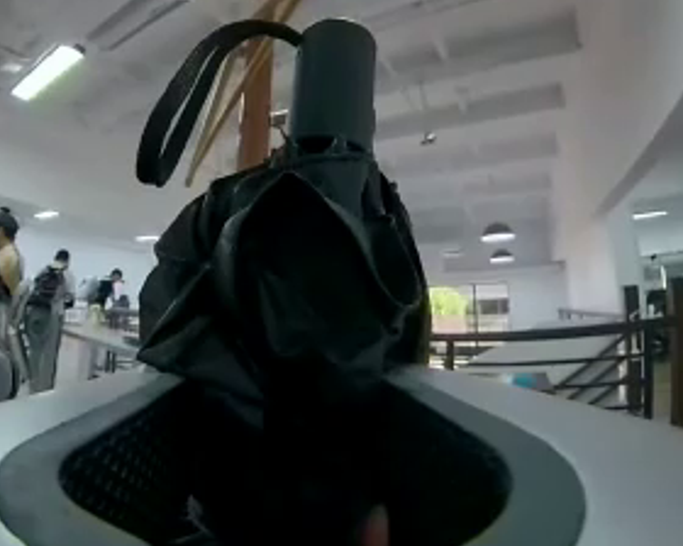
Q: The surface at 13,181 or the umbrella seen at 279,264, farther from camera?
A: the surface at 13,181
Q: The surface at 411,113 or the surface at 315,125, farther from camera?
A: the surface at 411,113
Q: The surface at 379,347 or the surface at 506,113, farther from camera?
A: the surface at 506,113
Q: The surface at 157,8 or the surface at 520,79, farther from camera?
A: the surface at 520,79
